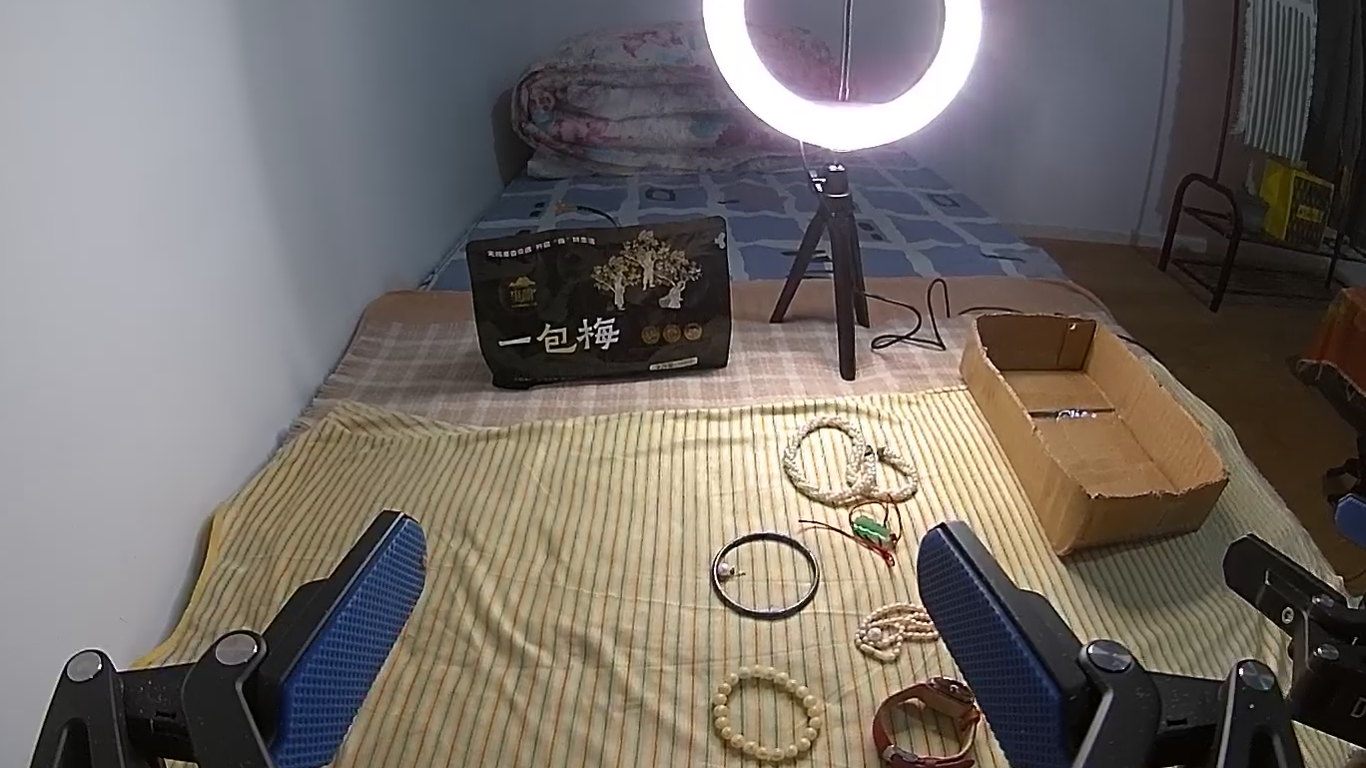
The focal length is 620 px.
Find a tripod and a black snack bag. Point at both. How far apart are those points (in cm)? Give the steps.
Tripod: at (832, 221), depth ≈ 56.5 cm
Black snack bag: at (571, 302), depth ≈ 55.2 cm
Gap in the image plane ≈ 25.6 cm
Depth gap = 56.5 - 55.2 = 1.3 cm
Straight-line distance = sqrt(gap in the image plane^2 + depth gap^2) = sqrt(25.6^2 + 1.3^2) = 25.6 cm
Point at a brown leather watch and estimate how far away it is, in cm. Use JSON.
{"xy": [949, 698], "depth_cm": 26.9}
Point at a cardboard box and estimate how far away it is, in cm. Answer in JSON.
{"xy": [1103, 450], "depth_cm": 44.0}
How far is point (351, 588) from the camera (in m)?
0.082
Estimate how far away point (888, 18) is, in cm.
153.9
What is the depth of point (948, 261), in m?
0.861
